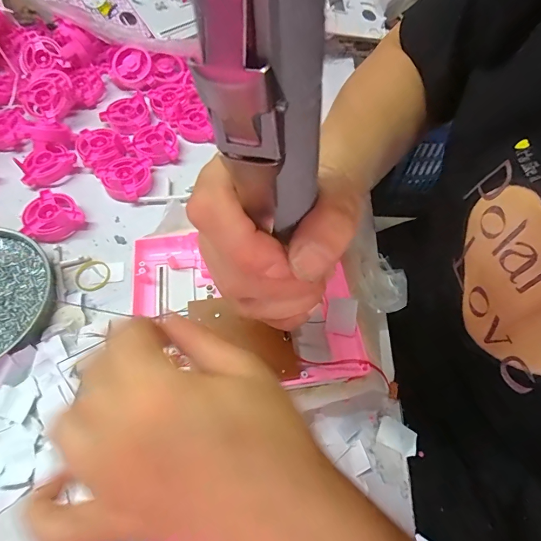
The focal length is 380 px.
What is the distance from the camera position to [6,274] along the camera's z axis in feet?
1.059

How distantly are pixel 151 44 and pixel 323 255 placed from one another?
1.399ft

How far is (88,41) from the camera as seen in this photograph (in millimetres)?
473

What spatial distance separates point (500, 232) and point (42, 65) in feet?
1.693

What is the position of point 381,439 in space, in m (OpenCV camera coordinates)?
(0.080, 0.122, 0.272)

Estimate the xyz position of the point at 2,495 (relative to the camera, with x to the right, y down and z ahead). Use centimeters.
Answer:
(-17.4, 14.6, 24.7)

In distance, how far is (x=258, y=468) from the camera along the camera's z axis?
14.0 centimetres

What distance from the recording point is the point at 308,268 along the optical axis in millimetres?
142

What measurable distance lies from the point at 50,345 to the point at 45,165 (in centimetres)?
20.0

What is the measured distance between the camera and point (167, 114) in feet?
1.434

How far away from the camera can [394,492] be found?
0.257 metres

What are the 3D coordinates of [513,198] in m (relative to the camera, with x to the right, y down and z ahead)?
(0.126, -0.038, 0.195)

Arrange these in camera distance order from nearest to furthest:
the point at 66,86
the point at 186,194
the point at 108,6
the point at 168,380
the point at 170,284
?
the point at 168,380 < the point at 170,284 < the point at 186,194 < the point at 66,86 < the point at 108,6

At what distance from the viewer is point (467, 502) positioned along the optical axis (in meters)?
0.307

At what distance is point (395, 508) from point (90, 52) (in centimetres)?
58.5

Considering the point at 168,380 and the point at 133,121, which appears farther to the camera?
the point at 133,121

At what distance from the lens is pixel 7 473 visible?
0.253 metres

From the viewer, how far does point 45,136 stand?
39.1 centimetres

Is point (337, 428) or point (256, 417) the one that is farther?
point (337, 428)

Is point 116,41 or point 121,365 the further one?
point 116,41

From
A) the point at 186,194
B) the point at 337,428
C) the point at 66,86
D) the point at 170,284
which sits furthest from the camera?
the point at 66,86

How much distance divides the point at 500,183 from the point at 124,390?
8.40 inches

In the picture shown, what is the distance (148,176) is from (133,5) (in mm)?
263
